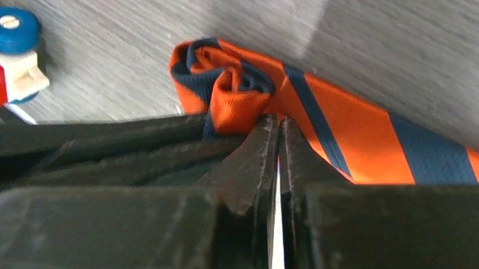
Is the fabric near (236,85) to the gripper's left or to its right? Reply in plain English.
Answer: Left, no doubt.
